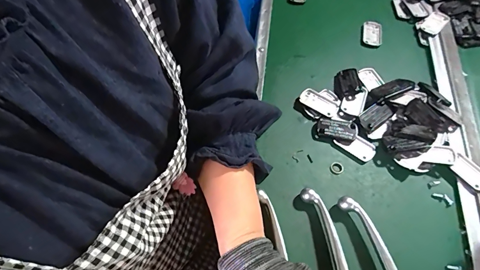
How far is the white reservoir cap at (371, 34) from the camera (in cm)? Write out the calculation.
Endpoints: (371, 21), (372, 47)
Actual size: about 4.1 cm
Apparent size = sqrt((372 - 371)^2 + (47 - 21)^2) = 26 px
Focal length: about 310 px
Distance from the camera = focal length * actual size / apparent size = 310 * 4.1 / 26 = 48.9 cm
